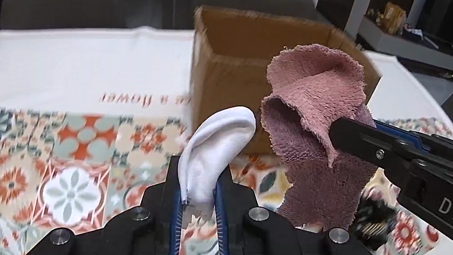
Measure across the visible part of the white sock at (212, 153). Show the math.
Physical span ≈ 1.8 cm
Edges: (189, 140), (228, 163)
Span in pixels = √((228 − 189)² + (163 − 140)²) = 45 px
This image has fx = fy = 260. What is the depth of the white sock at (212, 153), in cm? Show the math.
Depth = focal length × physical span / span in pixels = 260 × 1.8 / 45 = 10.4 cm
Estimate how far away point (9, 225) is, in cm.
22.7
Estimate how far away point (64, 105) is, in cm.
39.4
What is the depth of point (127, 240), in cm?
6.5
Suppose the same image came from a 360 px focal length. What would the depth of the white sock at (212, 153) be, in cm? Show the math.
Depth = focal length × physical span / span in pixels = 360 × 1.8 / 45 = 14.4 cm
